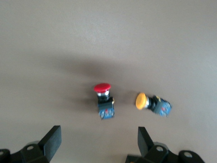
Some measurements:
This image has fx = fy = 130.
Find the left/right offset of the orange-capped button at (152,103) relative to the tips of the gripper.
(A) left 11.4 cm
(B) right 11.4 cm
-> B
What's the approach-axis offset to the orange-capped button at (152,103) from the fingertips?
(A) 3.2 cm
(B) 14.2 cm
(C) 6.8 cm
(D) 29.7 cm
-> B
